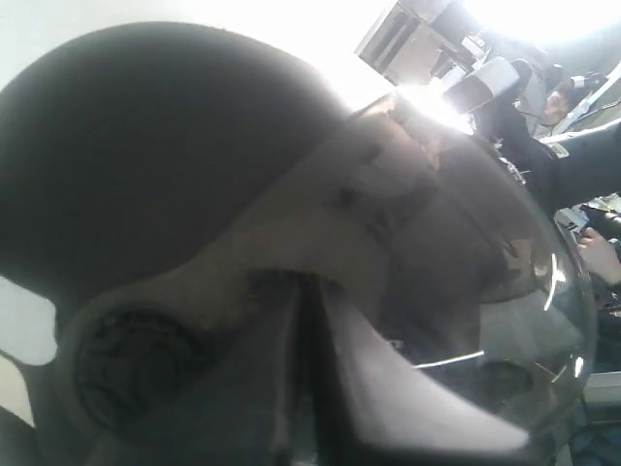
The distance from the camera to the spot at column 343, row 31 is 1.71 m.
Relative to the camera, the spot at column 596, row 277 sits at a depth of 1.22 m.
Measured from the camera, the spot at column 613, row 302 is 1.21 m away.
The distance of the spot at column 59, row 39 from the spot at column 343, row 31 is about 1.21 m.
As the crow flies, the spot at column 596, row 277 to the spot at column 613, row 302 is 0.07 m.
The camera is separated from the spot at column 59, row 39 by 0.66 m.
